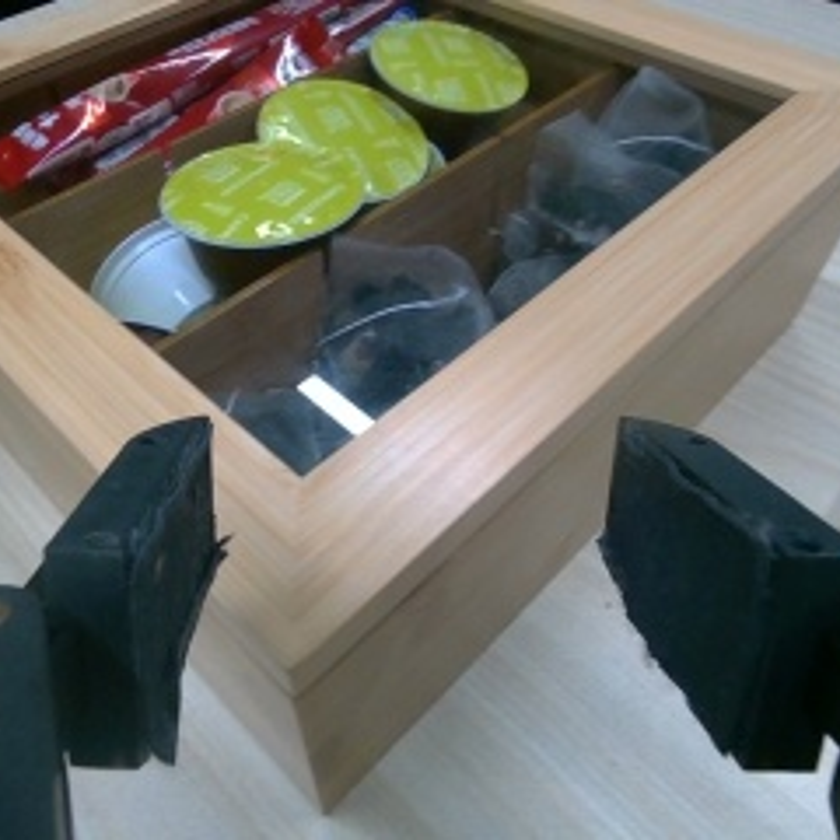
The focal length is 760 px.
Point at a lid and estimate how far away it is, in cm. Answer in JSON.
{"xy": [442, 61], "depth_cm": 24.9}
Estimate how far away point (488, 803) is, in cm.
17.5
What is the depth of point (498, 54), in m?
0.257
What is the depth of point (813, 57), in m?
0.221
